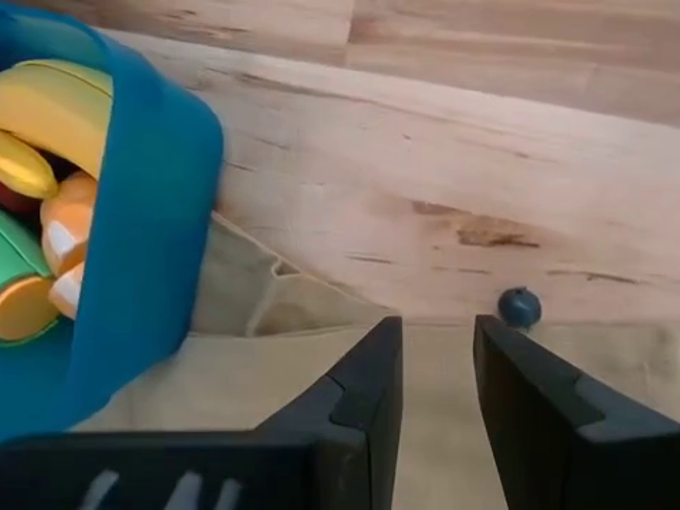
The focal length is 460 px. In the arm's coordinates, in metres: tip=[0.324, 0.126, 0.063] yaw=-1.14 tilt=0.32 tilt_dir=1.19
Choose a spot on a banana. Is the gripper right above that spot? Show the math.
Banana: pixel (48, 97)
Where the gripper would land: (469, 280)
Error right in the picture: about -0.148 m
Error up in the picture: about 0.068 m
Picture right, in the arm's axes = (cos(yaw), sin(yaw)) = (cos(-1.14), sin(-1.14)) = (0.418, -0.909)
Picture up, in the arm's axes = (-sin(yaw), cos(yaw)) = (0.909, 0.418)
Move = error right * picture right + error up * picture up = -0.148 * (0.418, -0.909) + 0.068 * (0.909, 0.418) = (0.000, 0.163) m
New position = tip + move = (0.324, 0.126) + (0.000, 0.163) = (0.324, 0.289) m
Length of the move = sqrt(0.000^2 + 0.163^2) = 0.163 m
Lined up (within 0.02 m)? 0.163 >= 0.02, so no
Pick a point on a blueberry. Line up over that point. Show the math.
Blueberry: pixel (519, 302)
Where the gripper would land: (469, 280)
Error right in the picture: about 0.019 m
Error up in the picture: about -0.005 m
Picture right, in the arm's axes = (cos(yaw), sin(yaw)) = (cos(-1.14), sin(-1.14)) = (0.418, -0.909)
Picture up, in the arm's axes = (-sin(yaw), cos(yaw)) = (0.909, 0.418)
Move = error right * picture right + error up * picture up = 0.019 * (0.418, -0.909) + (-0.005) * (0.909, 0.418) = (0.003, -0.019) m
New position = tip + move = (0.324, 0.126) + (0.003, -0.019) = (0.327, 0.107) m
Length of the move = sqrt(0.003^2 + (-0.019)^2) = 0.019 m
Lined up before moving (within 0.02 m)? 0.019 < 0.02, so yes
